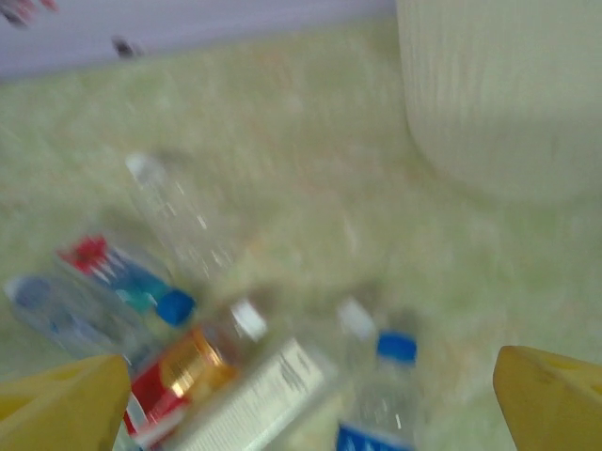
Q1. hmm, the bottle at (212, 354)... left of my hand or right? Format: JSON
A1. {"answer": "left"}

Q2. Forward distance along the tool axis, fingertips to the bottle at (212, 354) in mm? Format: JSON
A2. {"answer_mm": 146}

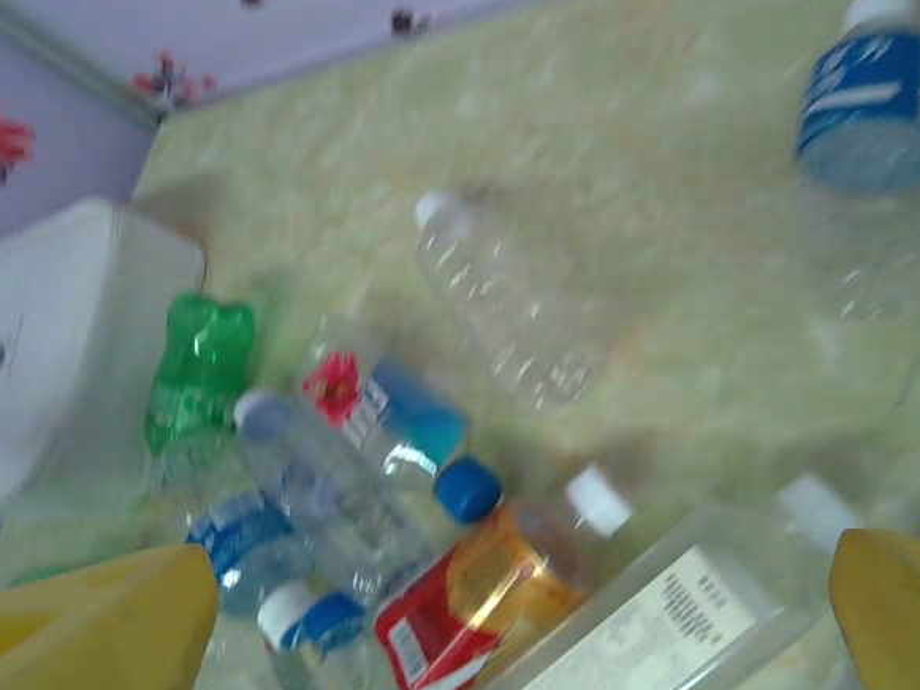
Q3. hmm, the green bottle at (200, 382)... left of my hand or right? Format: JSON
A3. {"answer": "left"}

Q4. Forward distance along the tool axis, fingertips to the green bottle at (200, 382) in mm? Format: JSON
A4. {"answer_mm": 309}

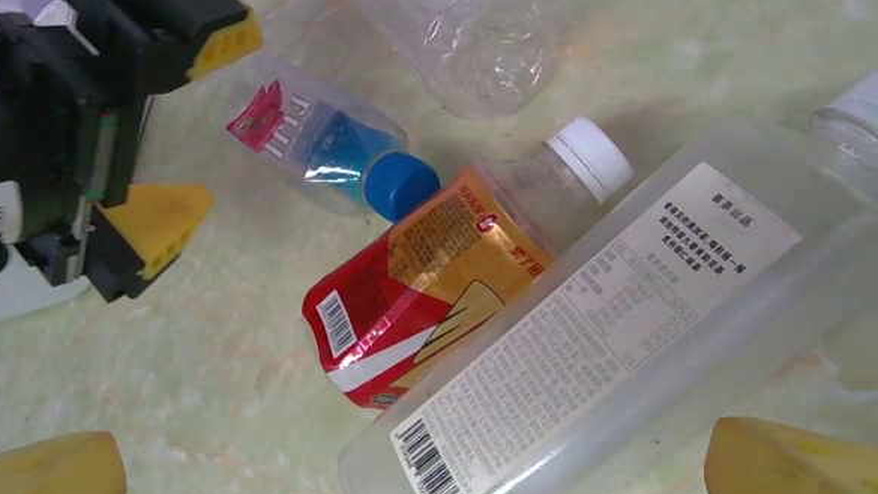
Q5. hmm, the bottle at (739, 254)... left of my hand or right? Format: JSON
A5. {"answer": "right"}

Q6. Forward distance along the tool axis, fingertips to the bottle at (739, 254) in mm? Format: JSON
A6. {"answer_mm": 61}

